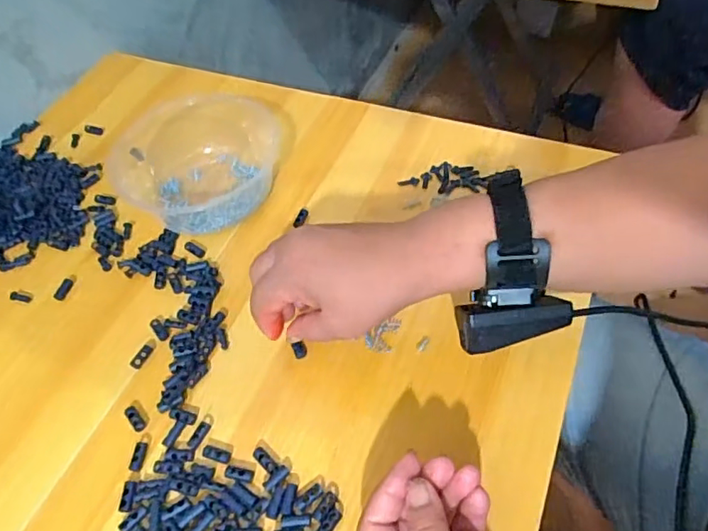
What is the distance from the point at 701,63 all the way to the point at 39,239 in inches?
31.26

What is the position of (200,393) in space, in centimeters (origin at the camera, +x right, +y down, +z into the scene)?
(-10.8, 9.0, 38.9)

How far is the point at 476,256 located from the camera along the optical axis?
0.307 m

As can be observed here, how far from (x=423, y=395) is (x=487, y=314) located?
7.9cm

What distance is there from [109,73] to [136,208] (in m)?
0.208

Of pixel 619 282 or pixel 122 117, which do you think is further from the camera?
pixel 122 117

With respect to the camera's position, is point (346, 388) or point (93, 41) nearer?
point (346, 388)

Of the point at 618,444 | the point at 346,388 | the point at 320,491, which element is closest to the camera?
the point at 320,491

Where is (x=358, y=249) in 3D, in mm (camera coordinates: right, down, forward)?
(3, -9, 320)

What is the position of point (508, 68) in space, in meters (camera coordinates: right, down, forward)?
(0.353, -0.451, 1.240)

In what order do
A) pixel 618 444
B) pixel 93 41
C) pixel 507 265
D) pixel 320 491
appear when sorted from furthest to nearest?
pixel 93 41 → pixel 618 444 → pixel 320 491 → pixel 507 265

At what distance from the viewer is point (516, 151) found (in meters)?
0.505

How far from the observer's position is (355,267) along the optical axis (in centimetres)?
31.7

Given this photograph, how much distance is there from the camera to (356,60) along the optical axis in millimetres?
1286

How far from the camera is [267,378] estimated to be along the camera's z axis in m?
0.395

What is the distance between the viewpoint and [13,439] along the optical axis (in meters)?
0.380

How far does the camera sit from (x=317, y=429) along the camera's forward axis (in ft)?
1.212

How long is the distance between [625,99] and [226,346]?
1191 millimetres

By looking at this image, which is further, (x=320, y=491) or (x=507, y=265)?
(x=320, y=491)

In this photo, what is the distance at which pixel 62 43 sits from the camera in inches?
23.45

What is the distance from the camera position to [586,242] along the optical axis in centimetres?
29.4

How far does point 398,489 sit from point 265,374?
0.142 m

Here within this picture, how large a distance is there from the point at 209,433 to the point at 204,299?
0.106 m
